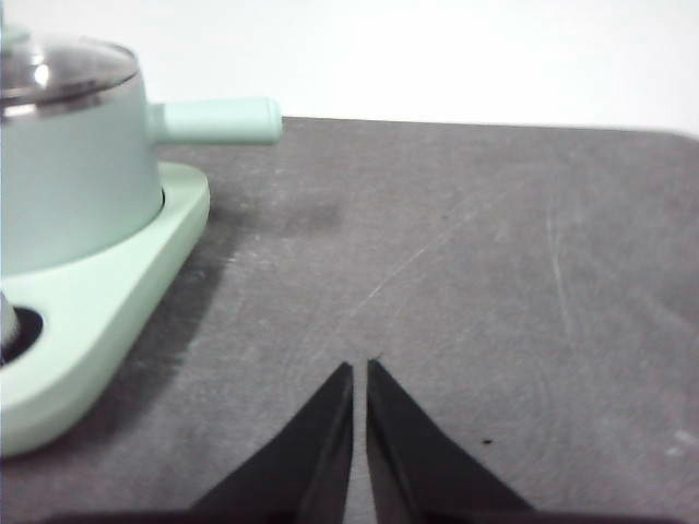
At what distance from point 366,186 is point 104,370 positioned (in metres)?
0.329

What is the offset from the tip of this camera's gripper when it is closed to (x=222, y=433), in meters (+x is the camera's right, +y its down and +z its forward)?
(-0.070, 0.059, 0.128)

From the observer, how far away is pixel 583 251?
1.329ft

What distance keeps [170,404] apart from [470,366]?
17.1cm

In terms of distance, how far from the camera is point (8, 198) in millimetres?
246

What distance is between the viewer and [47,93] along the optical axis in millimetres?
238

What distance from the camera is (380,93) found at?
0.682 meters

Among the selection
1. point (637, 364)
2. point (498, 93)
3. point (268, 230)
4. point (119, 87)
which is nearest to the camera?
point (119, 87)

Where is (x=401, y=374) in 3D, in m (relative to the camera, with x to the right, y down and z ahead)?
(0.025, 0.067, 0.287)

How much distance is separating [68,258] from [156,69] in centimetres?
50.1

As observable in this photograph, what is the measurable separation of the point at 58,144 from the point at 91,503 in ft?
0.566

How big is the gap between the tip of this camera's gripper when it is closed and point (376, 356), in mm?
180

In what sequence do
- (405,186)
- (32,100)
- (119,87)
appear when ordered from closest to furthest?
(32,100) < (119,87) < (405,186)

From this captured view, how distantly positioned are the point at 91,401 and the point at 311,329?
131mm

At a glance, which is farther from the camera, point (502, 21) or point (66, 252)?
point (502, 21)

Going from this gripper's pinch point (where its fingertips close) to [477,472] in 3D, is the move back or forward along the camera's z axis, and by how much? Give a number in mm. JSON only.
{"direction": "back", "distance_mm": 48}

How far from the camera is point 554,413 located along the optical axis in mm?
266

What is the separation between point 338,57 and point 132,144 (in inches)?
17.18

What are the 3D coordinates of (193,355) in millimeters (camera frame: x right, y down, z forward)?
(-99, 58, 298)

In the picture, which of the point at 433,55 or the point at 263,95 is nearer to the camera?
the point at 433,55

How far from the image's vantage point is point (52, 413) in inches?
8.31

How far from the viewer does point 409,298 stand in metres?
0.349

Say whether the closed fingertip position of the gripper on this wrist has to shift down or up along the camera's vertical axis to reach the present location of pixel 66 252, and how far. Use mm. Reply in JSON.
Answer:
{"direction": "up", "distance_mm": 34}

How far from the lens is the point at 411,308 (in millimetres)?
340

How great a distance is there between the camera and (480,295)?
13.93 inches

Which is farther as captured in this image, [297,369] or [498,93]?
[498,93]

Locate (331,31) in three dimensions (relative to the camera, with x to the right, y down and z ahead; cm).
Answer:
(-3.5, -30.0, 64.6)
